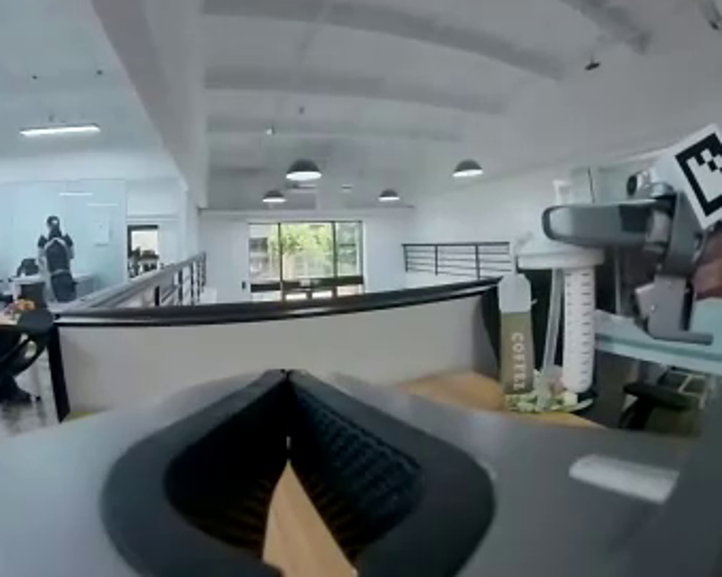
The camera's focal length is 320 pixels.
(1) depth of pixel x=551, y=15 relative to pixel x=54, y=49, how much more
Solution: 0.95 m
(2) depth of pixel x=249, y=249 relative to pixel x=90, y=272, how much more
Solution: 1.82 m
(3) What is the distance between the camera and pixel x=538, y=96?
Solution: 5.12 m
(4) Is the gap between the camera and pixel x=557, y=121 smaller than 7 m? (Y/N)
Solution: Y
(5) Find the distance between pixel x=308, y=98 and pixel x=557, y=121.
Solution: 4.53 m
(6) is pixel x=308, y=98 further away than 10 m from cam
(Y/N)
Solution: N
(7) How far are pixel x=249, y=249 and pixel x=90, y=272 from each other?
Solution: 2.85 m
